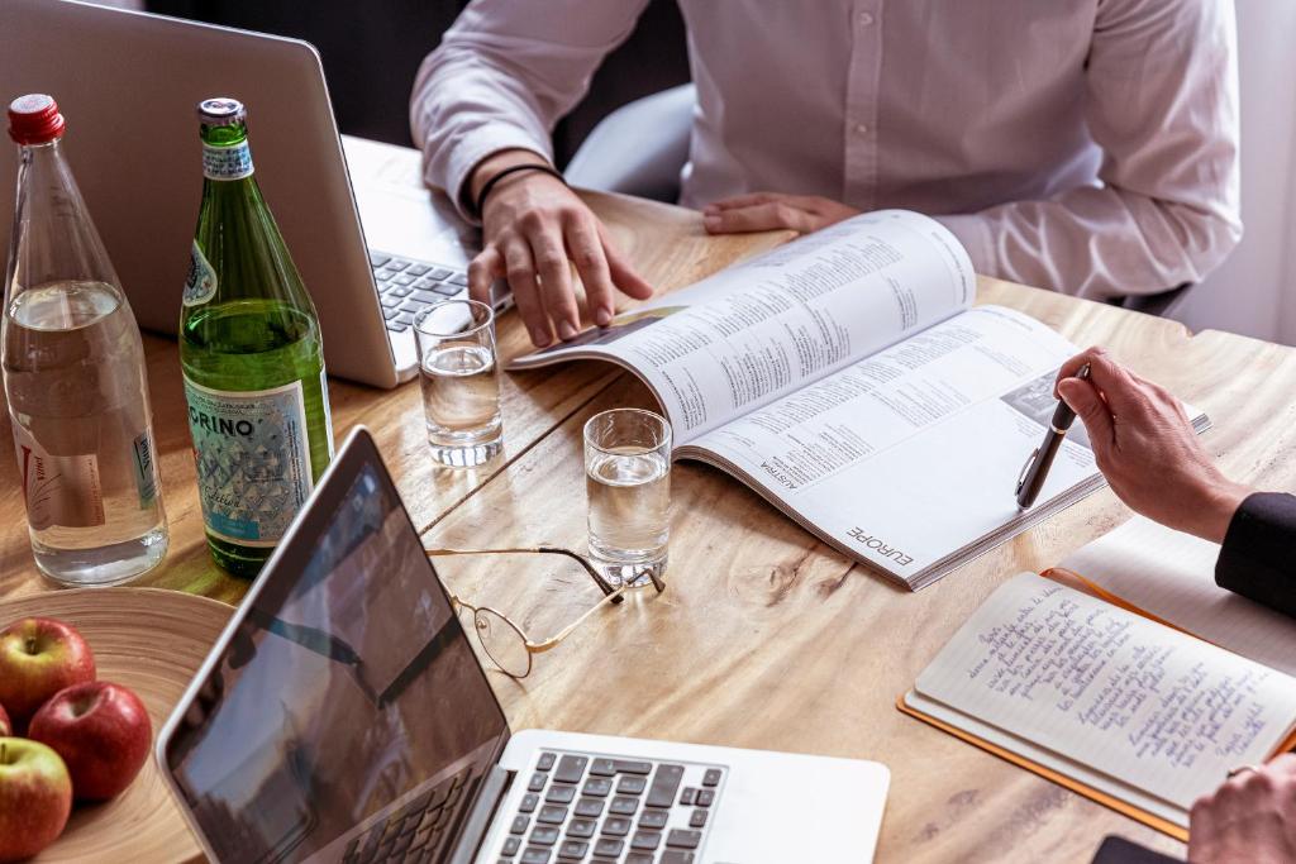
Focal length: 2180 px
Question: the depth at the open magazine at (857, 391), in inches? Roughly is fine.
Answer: 54 inches

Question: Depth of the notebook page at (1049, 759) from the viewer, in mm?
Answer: 1086 millimetres

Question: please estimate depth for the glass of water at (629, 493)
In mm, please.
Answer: 1208 millimetres

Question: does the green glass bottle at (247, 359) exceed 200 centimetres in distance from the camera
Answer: no

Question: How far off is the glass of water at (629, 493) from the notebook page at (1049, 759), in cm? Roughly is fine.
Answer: 28 centimetres

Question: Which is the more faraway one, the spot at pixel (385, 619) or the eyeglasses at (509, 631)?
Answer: the eyeglasses at (509, 631)

